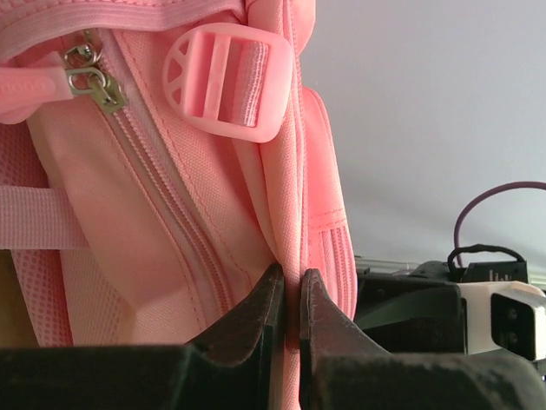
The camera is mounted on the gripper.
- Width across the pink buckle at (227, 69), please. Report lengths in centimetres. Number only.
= 4.4
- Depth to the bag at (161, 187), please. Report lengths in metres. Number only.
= 0.139
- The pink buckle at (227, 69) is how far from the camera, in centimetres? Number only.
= 12.7
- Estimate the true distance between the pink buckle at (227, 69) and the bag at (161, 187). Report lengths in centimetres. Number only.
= 4.9
